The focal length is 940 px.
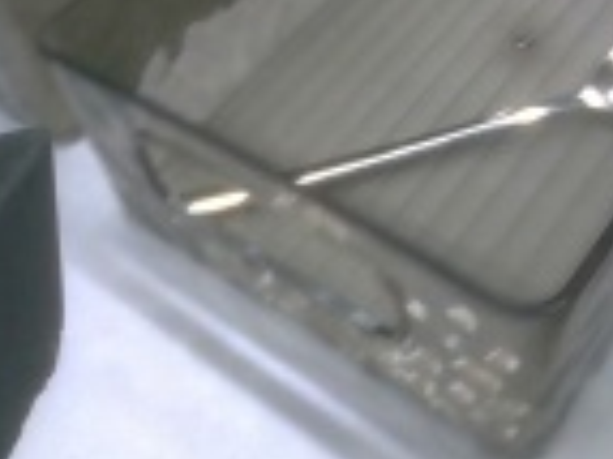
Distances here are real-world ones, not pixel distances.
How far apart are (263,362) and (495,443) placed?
2.61 inches

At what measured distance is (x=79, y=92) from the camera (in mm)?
244

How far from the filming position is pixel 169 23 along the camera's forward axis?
0.281m

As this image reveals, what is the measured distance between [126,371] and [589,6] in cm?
19.9

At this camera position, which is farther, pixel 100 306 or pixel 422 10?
pixel 422 10

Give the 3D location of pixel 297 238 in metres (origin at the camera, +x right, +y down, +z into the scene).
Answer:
(-0.002, 0.002, 0.223)

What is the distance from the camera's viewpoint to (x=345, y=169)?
0.978ft

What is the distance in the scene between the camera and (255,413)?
10.15 inches

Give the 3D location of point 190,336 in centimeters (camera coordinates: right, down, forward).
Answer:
(-3.3, 3.0, 27.3)

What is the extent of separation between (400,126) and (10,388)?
234mm

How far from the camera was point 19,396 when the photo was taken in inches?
3.34

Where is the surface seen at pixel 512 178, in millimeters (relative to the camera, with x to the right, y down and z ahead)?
(63, -16, 288)

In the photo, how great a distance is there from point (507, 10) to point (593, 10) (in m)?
0.029

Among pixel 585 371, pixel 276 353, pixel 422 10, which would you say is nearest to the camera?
pixel 585 371

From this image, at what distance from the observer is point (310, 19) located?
339 millimetres

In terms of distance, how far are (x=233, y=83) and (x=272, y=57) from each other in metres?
0.019

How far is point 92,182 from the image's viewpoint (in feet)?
1.023

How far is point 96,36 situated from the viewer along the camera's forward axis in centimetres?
25.9

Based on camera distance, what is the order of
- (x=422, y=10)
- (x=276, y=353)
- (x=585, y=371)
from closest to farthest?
(x=585, y=371) → (x=276, y=353) → (x=422, y=10)

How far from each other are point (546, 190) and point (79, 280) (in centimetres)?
14.5

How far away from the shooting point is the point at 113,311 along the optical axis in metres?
0.282

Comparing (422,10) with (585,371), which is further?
(422,10)
